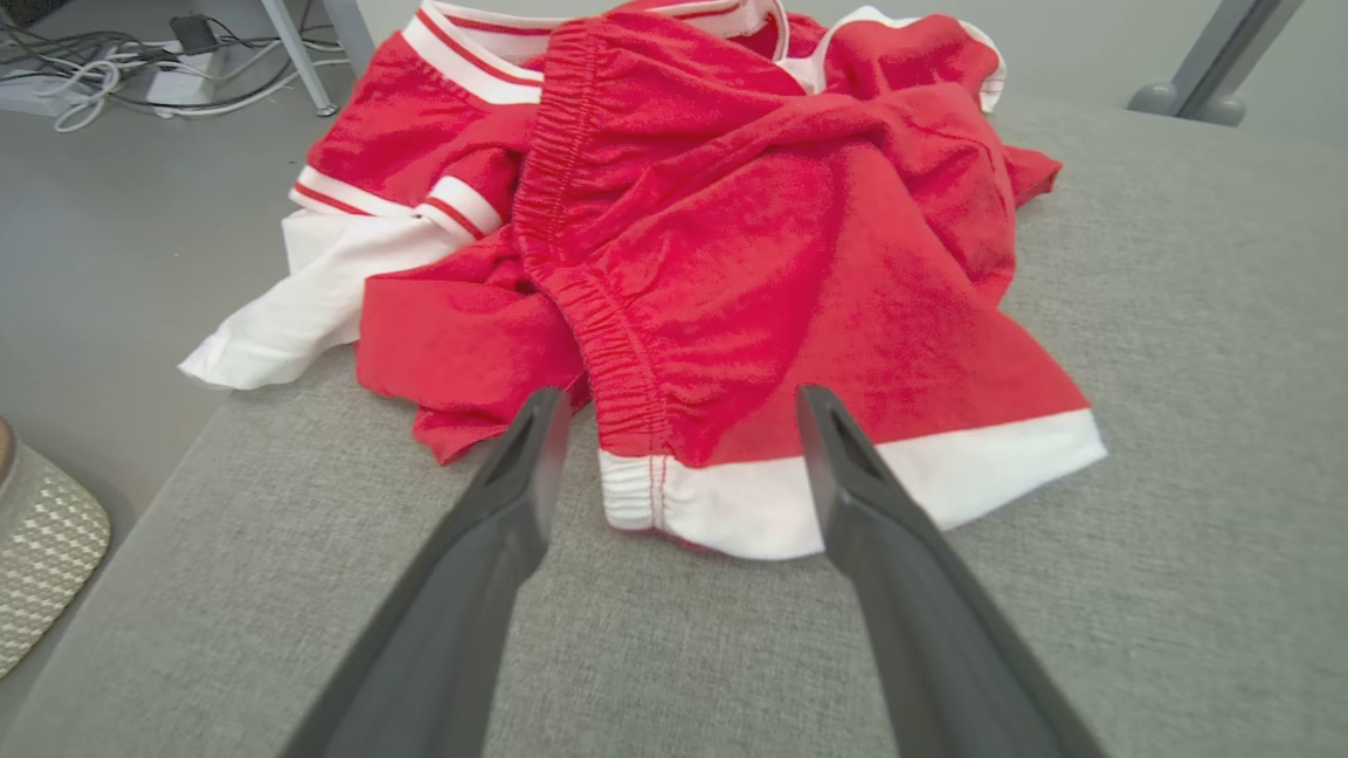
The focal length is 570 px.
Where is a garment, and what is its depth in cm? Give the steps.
Position in the image: (760, 233)
Edge pixels: (366, 290), (1008, 281)
Size in the image = √((1008 - 366)² + (290 - 281)²) = 642 px
Real size ≈ 21.8 cm
Depth = focal length · real size / size in the image = 570 · 21.8 / 642 = 19.4 cm
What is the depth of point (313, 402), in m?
0.209
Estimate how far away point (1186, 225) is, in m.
0.246
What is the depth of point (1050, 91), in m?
0.616
